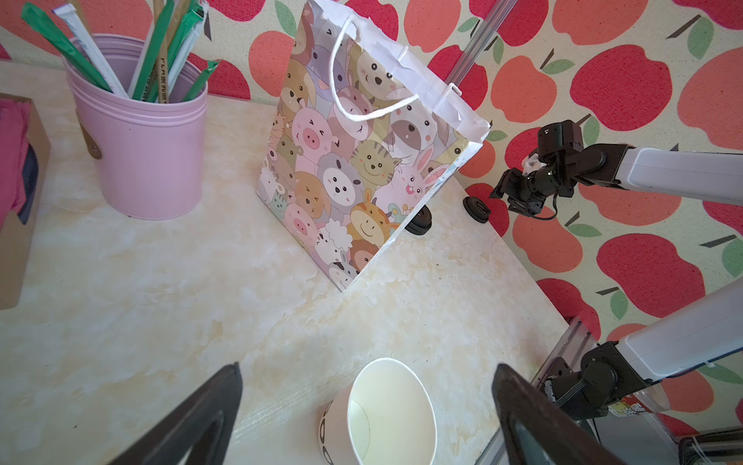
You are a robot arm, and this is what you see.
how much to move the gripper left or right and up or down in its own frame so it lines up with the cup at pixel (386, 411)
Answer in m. Right: 0.027 metres, down: 0.227 metres.
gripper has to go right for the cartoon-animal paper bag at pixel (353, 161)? Nope.
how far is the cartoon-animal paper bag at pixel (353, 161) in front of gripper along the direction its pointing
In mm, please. 234 millimetres.
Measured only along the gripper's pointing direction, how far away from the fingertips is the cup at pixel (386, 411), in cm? 11.9 centimetres.
